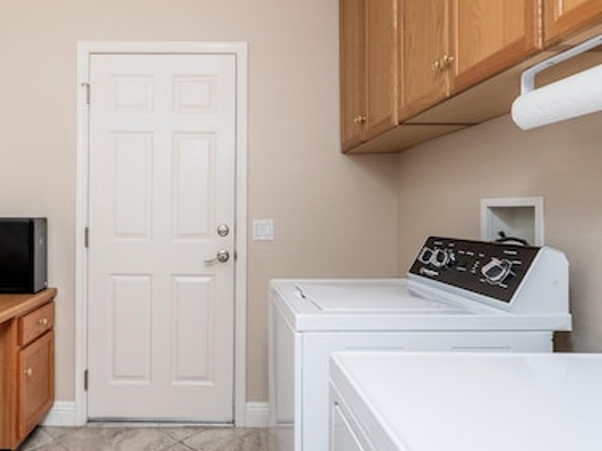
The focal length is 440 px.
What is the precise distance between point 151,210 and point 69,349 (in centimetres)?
91

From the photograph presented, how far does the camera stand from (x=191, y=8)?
234cm

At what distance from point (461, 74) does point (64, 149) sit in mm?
1984

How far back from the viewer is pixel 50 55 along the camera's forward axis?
2187 millimetres

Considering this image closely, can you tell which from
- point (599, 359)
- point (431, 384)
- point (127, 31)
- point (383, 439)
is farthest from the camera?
point (127, 31)

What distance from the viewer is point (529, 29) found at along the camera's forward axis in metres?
1.02

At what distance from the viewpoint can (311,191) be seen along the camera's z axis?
2.53 meters

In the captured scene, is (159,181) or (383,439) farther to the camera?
(159,181)

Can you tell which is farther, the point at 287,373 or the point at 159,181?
the point at 159,181

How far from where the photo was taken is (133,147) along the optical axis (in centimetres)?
231

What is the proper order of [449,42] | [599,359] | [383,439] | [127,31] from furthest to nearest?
[127,31], [449,42], [599,359], [383,439]

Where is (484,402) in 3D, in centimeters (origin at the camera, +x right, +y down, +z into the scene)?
(28, 28, 77)

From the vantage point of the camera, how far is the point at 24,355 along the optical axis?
186 cm

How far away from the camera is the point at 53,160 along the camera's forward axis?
7.26 ft

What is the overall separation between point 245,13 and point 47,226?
1.64 m

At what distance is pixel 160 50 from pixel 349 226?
1459 millimetres

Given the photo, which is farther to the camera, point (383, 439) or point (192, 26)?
point (192, 26)

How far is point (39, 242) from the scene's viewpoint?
6.84ft

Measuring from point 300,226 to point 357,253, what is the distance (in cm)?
36

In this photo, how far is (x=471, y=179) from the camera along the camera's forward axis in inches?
75.3

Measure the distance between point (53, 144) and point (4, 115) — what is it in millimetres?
322

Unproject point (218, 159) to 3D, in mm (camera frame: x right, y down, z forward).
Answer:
(-480, -379, 2407)

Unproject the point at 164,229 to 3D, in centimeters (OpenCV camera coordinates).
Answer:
(-78, 2, 236)
